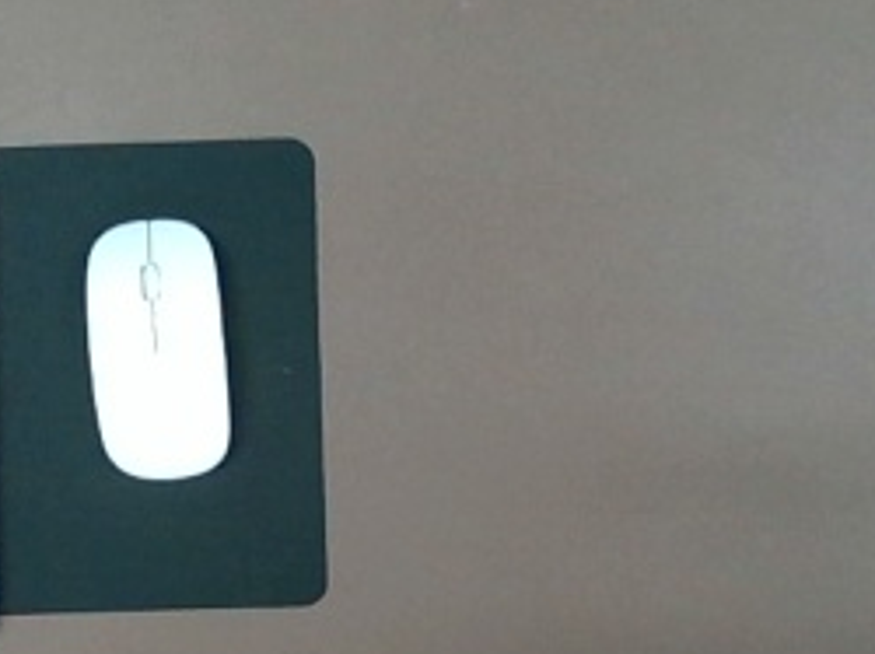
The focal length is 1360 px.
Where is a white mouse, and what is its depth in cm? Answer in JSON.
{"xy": [148, 281], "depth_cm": 59.9}
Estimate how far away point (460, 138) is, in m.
0.597
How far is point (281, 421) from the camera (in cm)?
61.2
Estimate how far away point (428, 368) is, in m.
0.610
